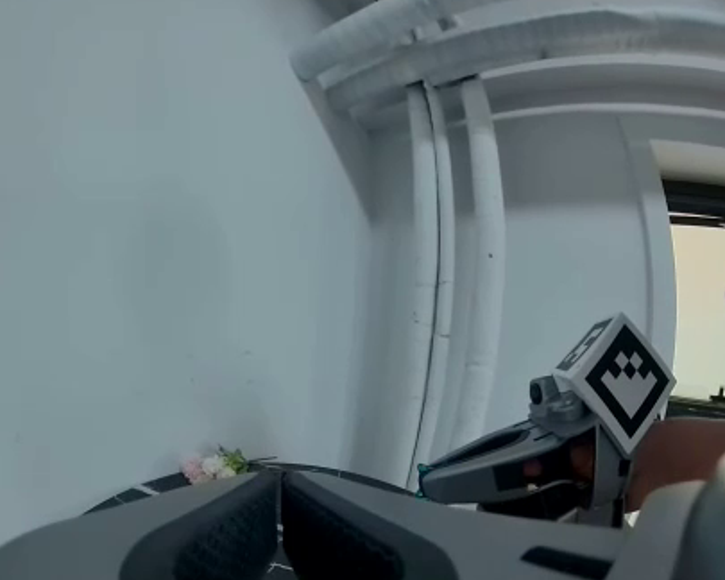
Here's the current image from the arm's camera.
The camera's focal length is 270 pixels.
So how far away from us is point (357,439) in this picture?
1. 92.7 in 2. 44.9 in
2.
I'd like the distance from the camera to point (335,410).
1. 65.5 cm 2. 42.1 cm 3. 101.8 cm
3.
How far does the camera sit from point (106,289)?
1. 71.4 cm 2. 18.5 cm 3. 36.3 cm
3.
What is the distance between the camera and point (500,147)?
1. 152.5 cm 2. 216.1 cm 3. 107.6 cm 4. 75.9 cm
3.
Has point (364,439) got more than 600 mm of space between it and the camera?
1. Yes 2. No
1.
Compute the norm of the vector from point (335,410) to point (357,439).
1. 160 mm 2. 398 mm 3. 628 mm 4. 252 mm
4.
